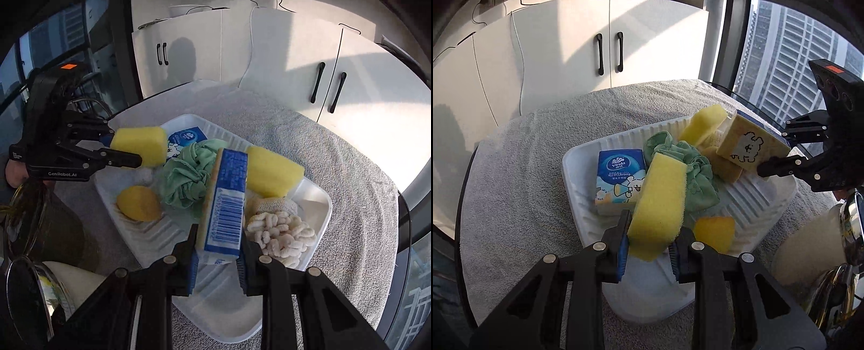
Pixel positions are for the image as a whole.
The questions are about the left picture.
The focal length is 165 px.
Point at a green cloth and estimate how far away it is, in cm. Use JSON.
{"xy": [189, 175], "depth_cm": 17.7}
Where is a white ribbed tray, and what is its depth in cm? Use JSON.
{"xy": [151, 237], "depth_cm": 17.0}
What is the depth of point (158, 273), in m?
0.067
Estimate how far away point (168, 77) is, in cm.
71.3
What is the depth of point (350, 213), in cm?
18.6
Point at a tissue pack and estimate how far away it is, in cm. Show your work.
Position in the image: (226, 204)
Edges: (204, 204), (244, 210)
Span in the image = sqrt((244 - 204)^2 + (210 - 204)^2) = 40 px
Physical span: about 2.4 cm
Distance from the camera = focal length * physical span / span in the image = 165 * 2.4 / 40 = 9.9 cm
